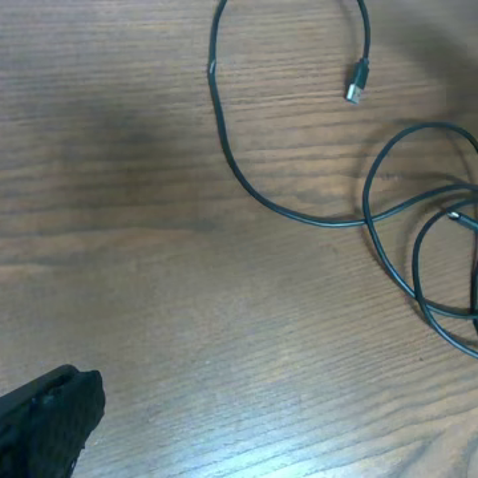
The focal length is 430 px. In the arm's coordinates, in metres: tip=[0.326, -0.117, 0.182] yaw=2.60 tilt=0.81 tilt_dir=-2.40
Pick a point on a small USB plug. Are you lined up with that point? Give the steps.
Small USB plug: at (360, 71)
Spot straight below the gripper: (212, 383)
Offset right in the picture ≈ 0.100 m
Offset up in the picture ≈ 0.243 m
Picture right, in the arm's axes = (cos(yaw), sin(yaw)) = (cos(2.60), sin(2.60)) = (-0.857, 0.516)
Picture up, in the arm's axes = (-sin(yaw), cos(yaw)) = (-0.516, -0.857)
Move = offset right × picture right + offset up × picture up = 0.100 × (-0.857, 0.516) + 0.243 × (-0.516, -0.857) = (-0.211, -0.157) m
Target = tip + move = (0.326, -0.117) + (-0.211, -0.157) = (0.115, -0.274) m
Distance to move = √((-0.211)² + (-0.157)²) = 0.263 m
Lined up (within 0.02 m)? 0.263 ≥ 0.02, so no
